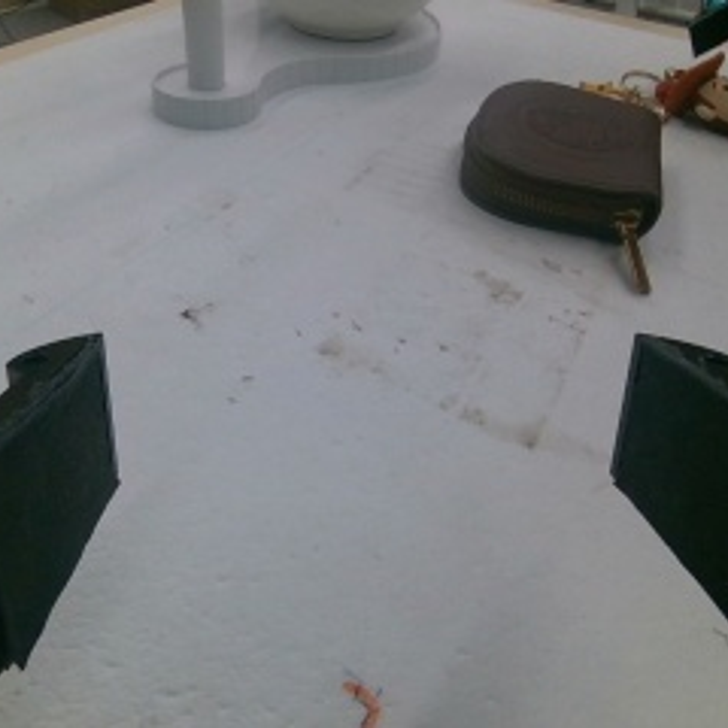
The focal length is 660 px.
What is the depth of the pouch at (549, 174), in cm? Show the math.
True size ≈ 8.3 cm
Opposite edges: (462, 159), (662, 195)
Size in the image = √((662 - 462)² + (195 - 159)²) = 203 px
Distance from the camera = focal length · true size / size in the image = 660 · 8.3 / 203 = 27.0 cm
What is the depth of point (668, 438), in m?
0.093
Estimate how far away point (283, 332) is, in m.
0.225
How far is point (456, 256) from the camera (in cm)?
26.6
